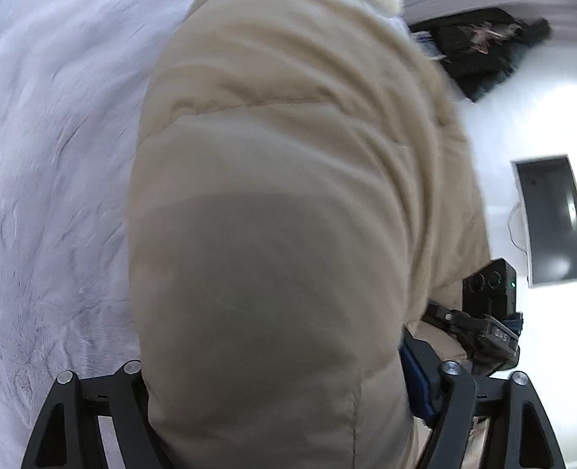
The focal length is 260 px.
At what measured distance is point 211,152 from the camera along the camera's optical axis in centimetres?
6.4

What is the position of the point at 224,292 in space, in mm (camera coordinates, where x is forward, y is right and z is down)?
(58, -15, 13)

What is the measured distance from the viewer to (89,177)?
3.67 inches

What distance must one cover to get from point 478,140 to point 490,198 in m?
0.387

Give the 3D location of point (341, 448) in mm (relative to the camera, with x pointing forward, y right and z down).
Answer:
(53, 14, 59)

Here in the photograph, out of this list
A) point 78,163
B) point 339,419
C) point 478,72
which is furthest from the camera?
point 478,72

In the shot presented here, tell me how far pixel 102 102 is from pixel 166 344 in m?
0.124

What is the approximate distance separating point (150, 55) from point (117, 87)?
31mm

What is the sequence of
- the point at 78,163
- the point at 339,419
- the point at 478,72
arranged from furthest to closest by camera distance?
the point at 478,72 → the point at 78,163 → the point at 339,419

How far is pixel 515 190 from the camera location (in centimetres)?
109.9

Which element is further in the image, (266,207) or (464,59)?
(464,59)

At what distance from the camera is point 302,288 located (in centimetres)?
6.0

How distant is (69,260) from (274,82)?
110 millimetres

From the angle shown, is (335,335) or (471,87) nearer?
(335,335)

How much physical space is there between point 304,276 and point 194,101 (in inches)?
2.46

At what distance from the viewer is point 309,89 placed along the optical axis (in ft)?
0.250

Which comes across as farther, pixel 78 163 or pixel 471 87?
pixel 471 87

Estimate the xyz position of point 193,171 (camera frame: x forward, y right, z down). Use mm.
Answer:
(64, -25, -16)

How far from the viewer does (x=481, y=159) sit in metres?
1.261

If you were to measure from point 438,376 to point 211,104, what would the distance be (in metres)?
0.113

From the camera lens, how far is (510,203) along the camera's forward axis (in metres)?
1.121

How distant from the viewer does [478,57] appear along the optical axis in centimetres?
101.8

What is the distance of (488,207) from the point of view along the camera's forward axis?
1220 millimetres
